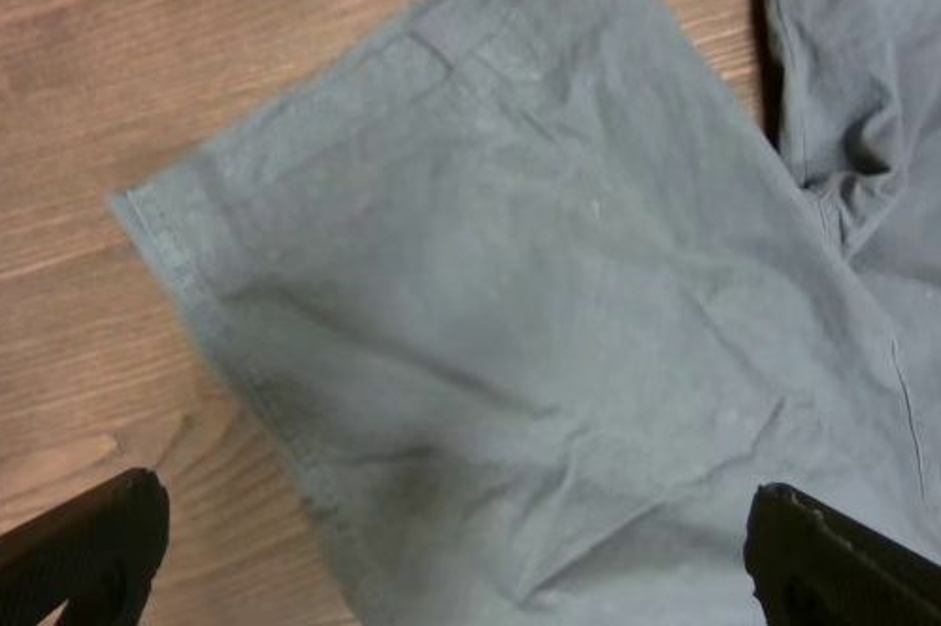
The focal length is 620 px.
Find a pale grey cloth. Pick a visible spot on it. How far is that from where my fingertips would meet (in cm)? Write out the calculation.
Where the fingertips would meet: pixel (454, 505), depth ≈ 9.5 cm
Pale grey cloth: pixel (498, 255), depth ≈ 31.3 cm
Ahead = object depth − fingertip depth = 31.3 − 9.5 = 21.8 cm
Right of the fingertips ≈ 2.0 cm
Down from the fingertips ≈ -5.0 cm
Distance = √(ahead² + right² + down²) = √(21.8² + 2.0² + (-5.0)²) = 22.5 cm
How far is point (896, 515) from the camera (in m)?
0.33
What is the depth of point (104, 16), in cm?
30.0
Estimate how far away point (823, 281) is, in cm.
32.2
